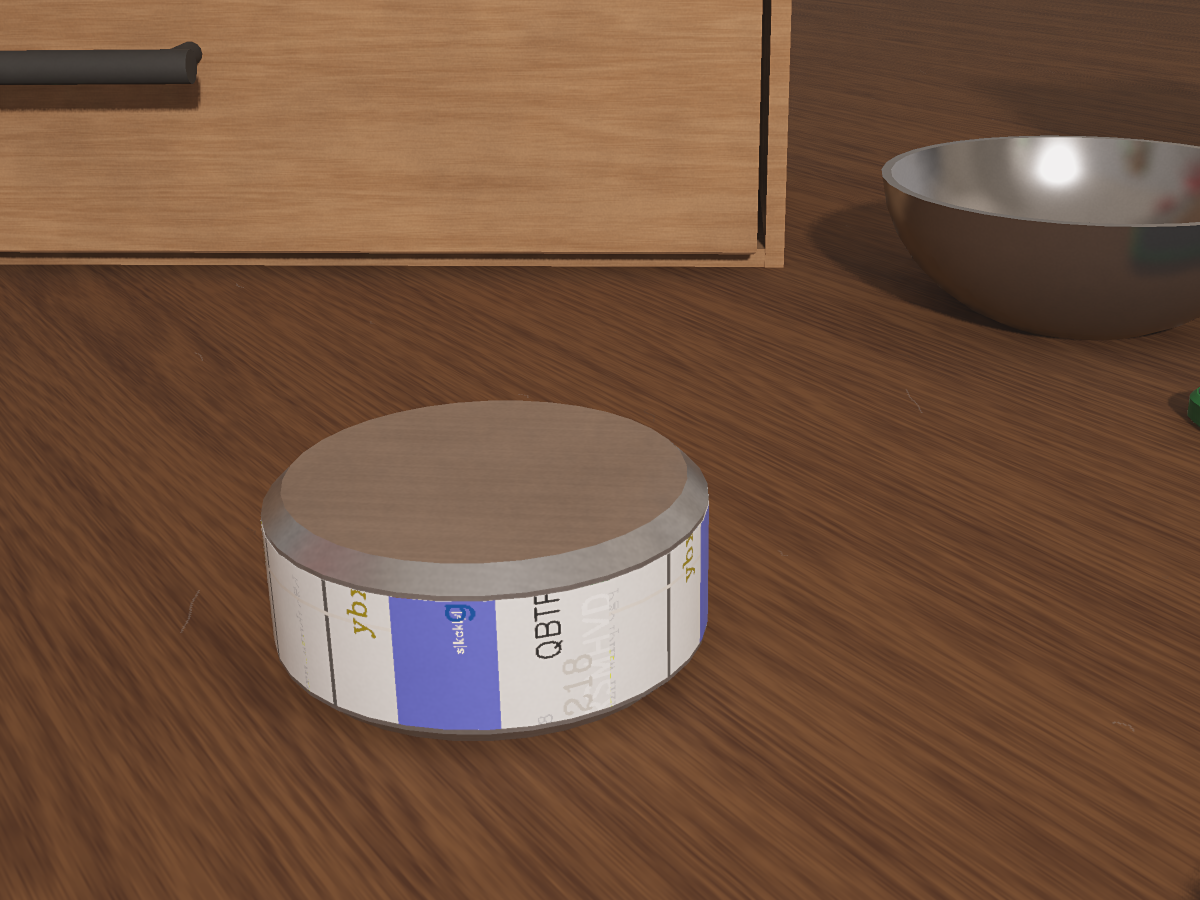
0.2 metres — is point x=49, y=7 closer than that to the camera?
no
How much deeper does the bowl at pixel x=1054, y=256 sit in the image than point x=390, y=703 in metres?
around 0.161 metres
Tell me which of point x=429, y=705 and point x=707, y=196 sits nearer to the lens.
point x=429, y=705
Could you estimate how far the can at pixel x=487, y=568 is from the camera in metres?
around 0.254 metres
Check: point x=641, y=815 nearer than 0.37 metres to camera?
yes
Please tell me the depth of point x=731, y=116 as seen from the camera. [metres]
around 0.513 metres
